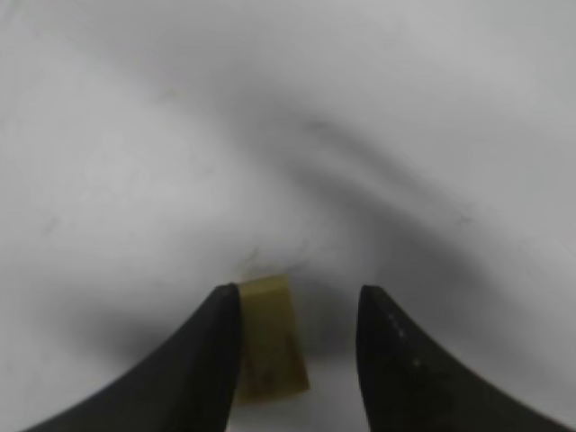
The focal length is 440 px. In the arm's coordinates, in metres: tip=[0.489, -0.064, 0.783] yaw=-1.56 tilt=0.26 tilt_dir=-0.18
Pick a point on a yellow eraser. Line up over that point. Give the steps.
Yellow eraser: at (269, 337)
Where the gripper would land: (295, 310)
Error right in the image ≈ -0.007 m
Error up in the image ≈ -0.007 m
Image right, in the arm's axes = (cos(yaw), sin(yaw)) = (cos(-1.56), sin(-1.56)) = (0.011, -1.000)
Image up, in the arm's axes = (-sin(yaw), cos(yaw)) = (1.000, 0.011)
Move = error right · image right + error up · image up = -0.007 · (0.011, -1.000) + (-0.007) · (1.000, 0.011) = (-0.007, 0.007) m
Target = tip + move = (0.489, -0.064) + (-0.007, 0.007) = (0.482, -0.057) m
Length of the move = √((-0.007)² + 0.007²) = 0.010 m
Already lined up (within 0.02 m)? 0.010 < 0.02, so yes
